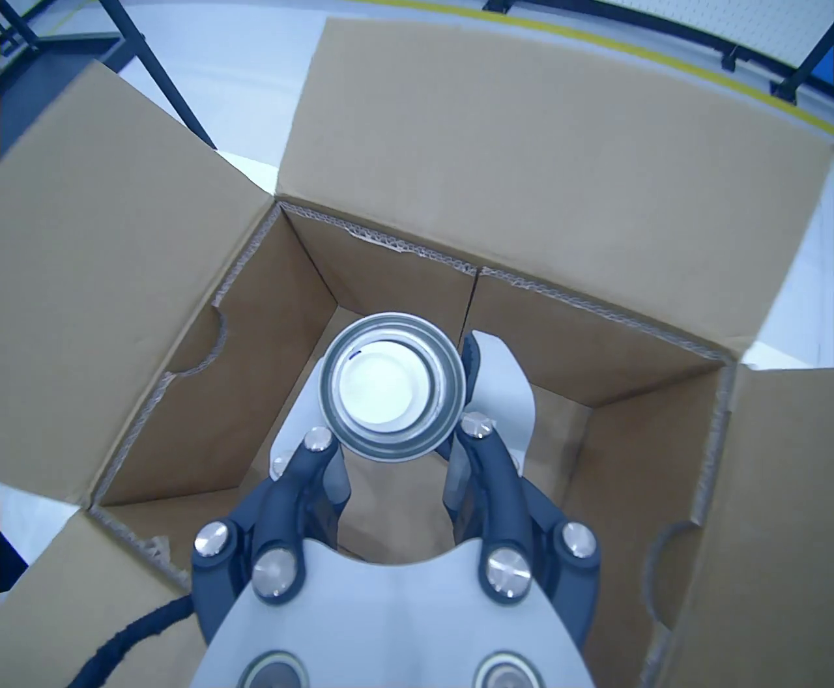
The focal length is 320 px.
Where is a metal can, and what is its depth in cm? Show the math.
Location: (392, 386)
Edge pixels: (382, 460), (402, 313)
Size in pixels = √((402 - 382)² + (460 - 313)²) = 148 px
Actual size ≈ 4.3 cm
Distance from the camera = focal length × actual size / size in pixels = 320 × 4.3 / 148 = 9.3 cm
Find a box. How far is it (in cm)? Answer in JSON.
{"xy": [601, 214], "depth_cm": 16.0}
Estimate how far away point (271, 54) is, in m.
1.52
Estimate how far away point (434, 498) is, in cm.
28.9
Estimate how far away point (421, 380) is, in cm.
9.3
